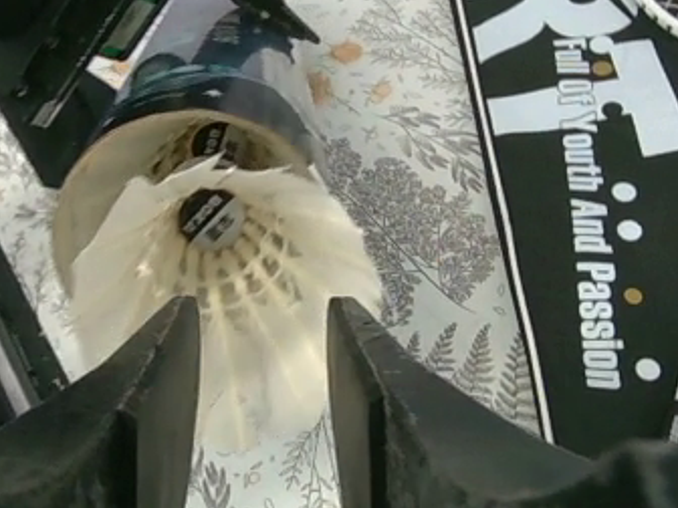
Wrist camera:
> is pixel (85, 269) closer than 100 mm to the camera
Nope
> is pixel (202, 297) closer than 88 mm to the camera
Nope
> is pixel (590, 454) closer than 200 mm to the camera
Nope
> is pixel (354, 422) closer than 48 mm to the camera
Nope
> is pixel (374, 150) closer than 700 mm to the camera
Yep
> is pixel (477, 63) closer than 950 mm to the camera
Yep
